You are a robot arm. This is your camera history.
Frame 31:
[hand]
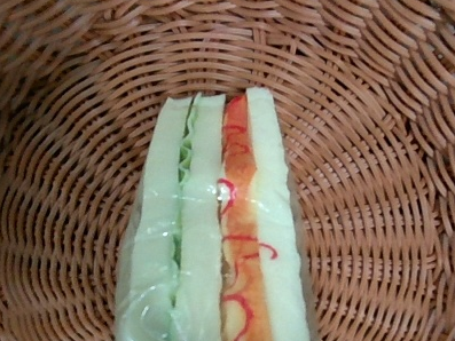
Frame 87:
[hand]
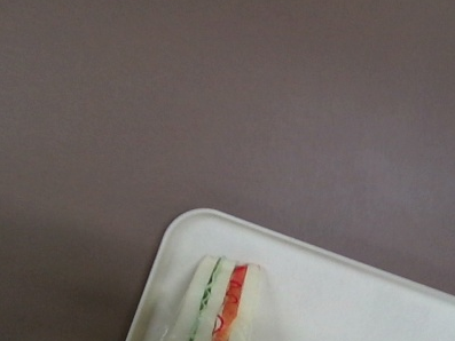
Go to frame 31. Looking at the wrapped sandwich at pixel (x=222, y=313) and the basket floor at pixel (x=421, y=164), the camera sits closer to the wrapped sandwich.
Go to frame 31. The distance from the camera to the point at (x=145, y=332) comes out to 11.7 centimeters.
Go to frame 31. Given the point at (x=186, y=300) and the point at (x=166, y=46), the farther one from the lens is the point at (x=166, y=46).
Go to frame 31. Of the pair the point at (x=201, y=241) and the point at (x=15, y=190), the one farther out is the point at (x=15, y=190).
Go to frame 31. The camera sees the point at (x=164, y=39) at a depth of 20.9 centimeters.
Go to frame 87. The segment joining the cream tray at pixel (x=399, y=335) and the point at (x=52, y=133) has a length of 32.7 centimeters.
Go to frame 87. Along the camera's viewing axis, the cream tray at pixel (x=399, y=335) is 34.7 centimeters out.
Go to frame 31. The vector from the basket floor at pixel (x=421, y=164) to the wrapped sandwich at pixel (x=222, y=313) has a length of 13.0 centimeters.
